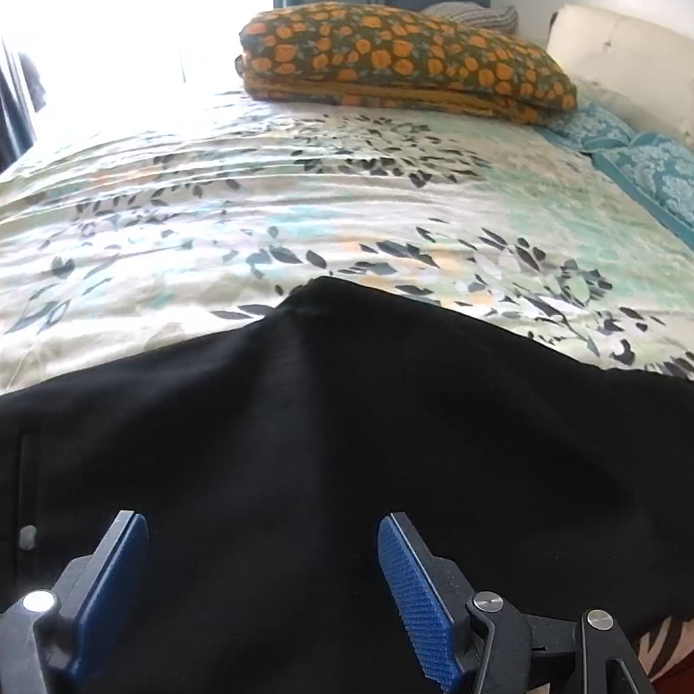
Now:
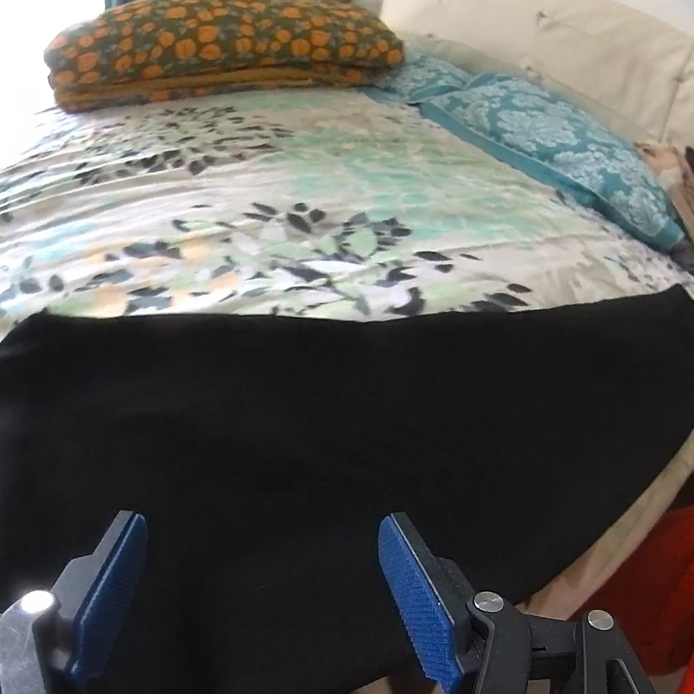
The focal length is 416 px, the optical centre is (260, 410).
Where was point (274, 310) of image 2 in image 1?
[530, 335]
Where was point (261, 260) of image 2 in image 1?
[506, 285]
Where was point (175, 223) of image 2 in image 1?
[419, 230]
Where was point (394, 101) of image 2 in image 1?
[568, 146]
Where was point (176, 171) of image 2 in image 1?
[399, 180]
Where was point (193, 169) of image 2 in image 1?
[414, 181]
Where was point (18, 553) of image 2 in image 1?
[341, 515]
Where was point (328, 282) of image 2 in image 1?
[563, 319]
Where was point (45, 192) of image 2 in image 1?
[267, 169]
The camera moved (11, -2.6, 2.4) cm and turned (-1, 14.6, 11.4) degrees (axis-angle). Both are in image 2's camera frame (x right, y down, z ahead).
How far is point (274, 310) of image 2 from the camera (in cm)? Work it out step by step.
Match in image 1: (530, 335)
Lens distortion: too large to triangulate
Depth by eye ≈ 28.9 cm
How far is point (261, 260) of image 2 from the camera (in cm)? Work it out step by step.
Match in image 1: (506, 285)
Lens distortion: too large to triangulate
Depth by eye ≈ 34.2 cm
